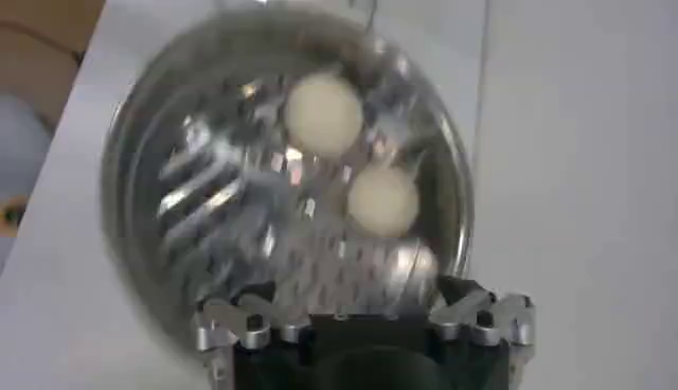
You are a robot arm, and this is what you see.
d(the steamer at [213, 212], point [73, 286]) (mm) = 212
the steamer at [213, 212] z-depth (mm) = 296
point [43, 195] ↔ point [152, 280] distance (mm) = 226
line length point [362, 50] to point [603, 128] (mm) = 344
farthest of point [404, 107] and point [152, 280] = point [404, 107]
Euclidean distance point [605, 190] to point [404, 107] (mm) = 283
